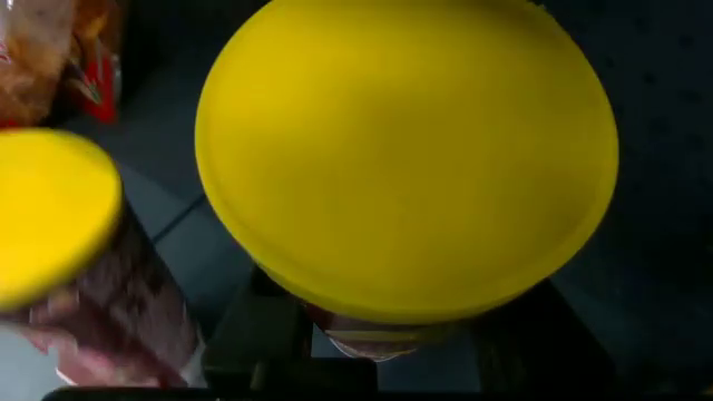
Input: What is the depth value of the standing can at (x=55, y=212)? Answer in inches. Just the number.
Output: 4.8
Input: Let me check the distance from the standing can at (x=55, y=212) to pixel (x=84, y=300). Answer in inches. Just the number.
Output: 1.2
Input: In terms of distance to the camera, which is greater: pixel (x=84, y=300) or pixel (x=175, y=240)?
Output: pixel (x=175, y=240)
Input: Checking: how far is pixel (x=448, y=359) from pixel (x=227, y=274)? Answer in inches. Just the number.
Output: 8.3
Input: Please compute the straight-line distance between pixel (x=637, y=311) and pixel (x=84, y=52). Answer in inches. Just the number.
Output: 24.1
